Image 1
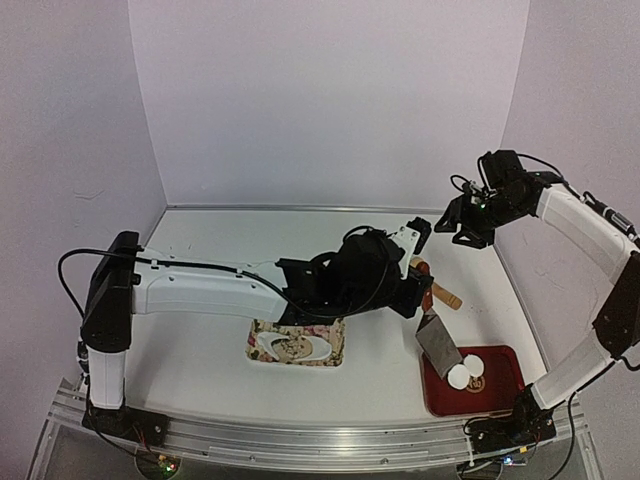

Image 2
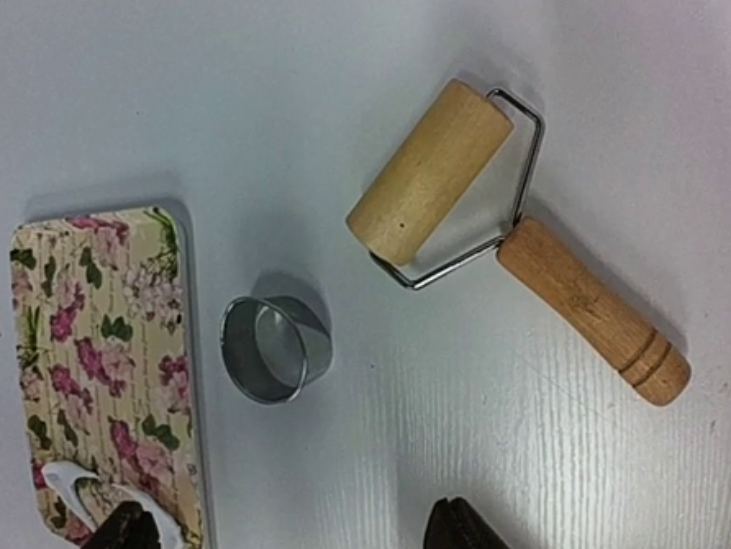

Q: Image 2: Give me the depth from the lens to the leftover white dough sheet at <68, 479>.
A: ~0.439 meters.
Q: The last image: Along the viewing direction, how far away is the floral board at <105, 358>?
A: ~0.409 meters.
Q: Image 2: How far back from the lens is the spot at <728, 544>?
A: ~0.247 meters.
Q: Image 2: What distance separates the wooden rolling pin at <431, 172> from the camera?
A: ~0.265 meters.
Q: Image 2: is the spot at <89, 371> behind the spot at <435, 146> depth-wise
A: Yep.
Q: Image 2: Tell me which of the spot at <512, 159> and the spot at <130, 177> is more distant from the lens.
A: The spot at <130, 177>.
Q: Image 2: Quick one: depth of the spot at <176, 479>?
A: ~0.388 meters.
